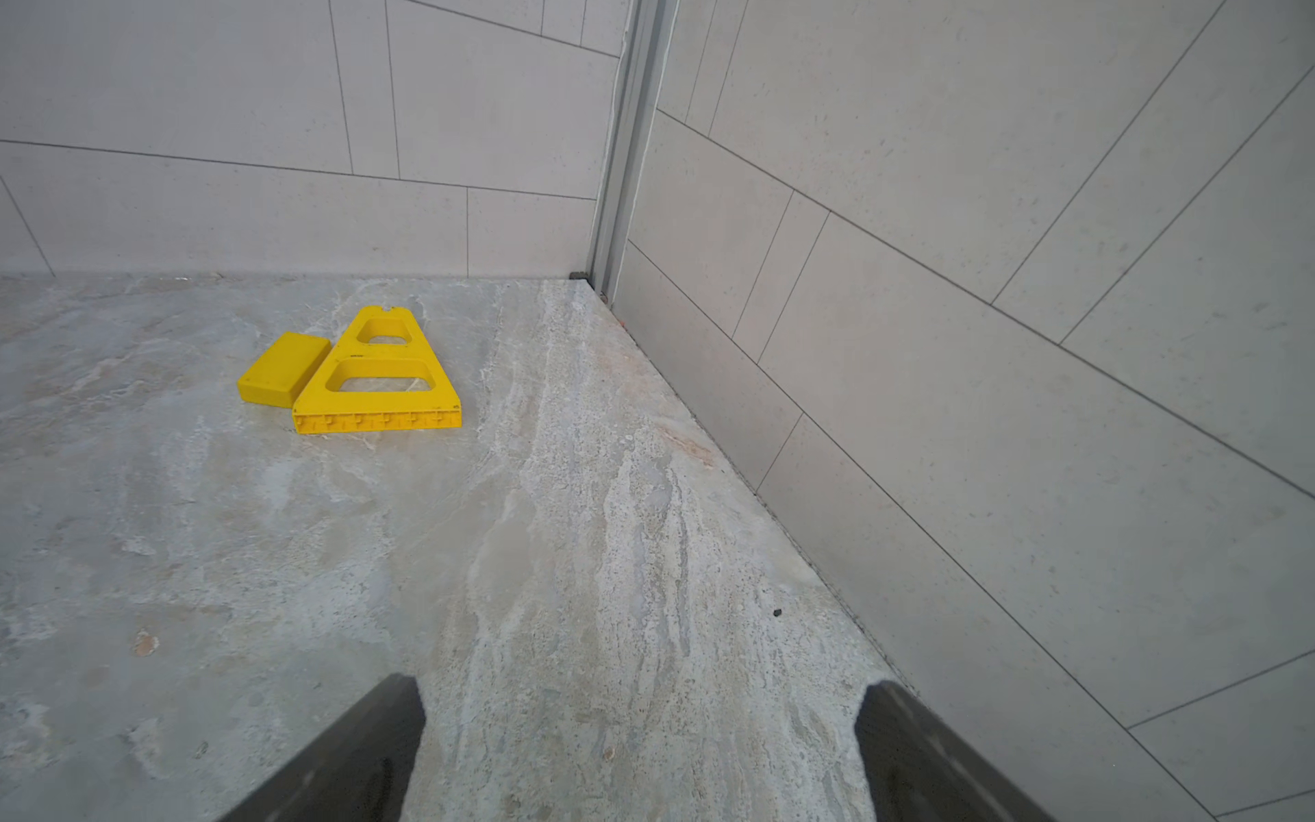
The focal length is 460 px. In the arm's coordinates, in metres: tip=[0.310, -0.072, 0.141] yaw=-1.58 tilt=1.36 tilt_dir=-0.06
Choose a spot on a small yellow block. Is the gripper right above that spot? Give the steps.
Small yellow block: at (271, 383)
Where the gripper would land: below the picture
Error right in the picture ≈ -0.223 m
Error up in the picture ≈ 0.207 m
Picture right, in the arm's axes = (cos(yaw), sin(yaw)) = (cos(-1.58), sin(-1.58)) = (-0.009, -1.000)
Picture up, in the arm's axes = (-sin(yaw), cos(yaw)) = (1.000, -0.009)
Move = error right × picture right + error up × picture up = -0.223 × (-0.009, -1.000) + 0.207 × (1.000, -0.009) = (0.209, 0.221) m
Target = tip + move = (0.310, -0.072) + (0.209, 0.221) = (0.519, 0.149) m
Length of the move = √(0.209² + 0.221²) = 0.304 m
Lined up (within 0.02 m)? 0.304 ≥ 0.02, so no
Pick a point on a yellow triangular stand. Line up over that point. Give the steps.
Yellow triangular stand: at (326, 409)
Where the gripper would land: below the picture
Error right in the picture ≈ -0.182 m
Error up in the picture ≈ 0.192 m
Picture right, in the arm's axes = (cos(yaw), sin(yaw)) = (cos(-1.58), sin(-1.58)) = (-0.009, -1.000)
Picture up, in the arm's axes = (-sin(yaw), cos(yaw)) = (1.000, -0.009)
Move = error right × picture right + error up × picture up = -0.182 × (-0.009, -1.000) + 0.192 × (1.000, -0.009) = (0.194, 0.180) m
Target = tip + move = (0.310, -0.072) + (0.194, 0.180) = (0.504, 0.108) m
Length of the move = √(0.194² + 0.180²) = 0.265 m
Lined up already (within 0.02 m)? 0.265 ≥ 0.02, so no
